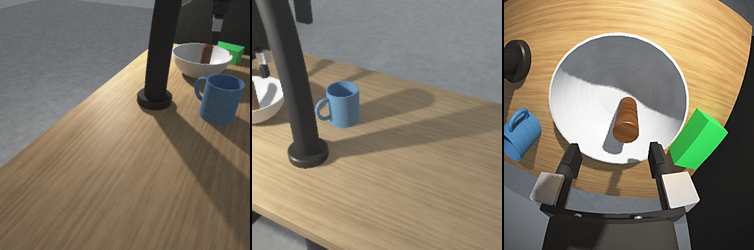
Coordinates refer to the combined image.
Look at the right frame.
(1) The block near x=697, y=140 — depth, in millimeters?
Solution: 186
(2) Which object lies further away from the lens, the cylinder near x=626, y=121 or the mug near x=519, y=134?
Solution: mug
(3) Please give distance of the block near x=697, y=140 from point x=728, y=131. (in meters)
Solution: 0.179
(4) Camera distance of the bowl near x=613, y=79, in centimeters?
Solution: 18.0
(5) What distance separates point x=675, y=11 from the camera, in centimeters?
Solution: 12.1
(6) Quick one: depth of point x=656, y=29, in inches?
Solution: 5.5
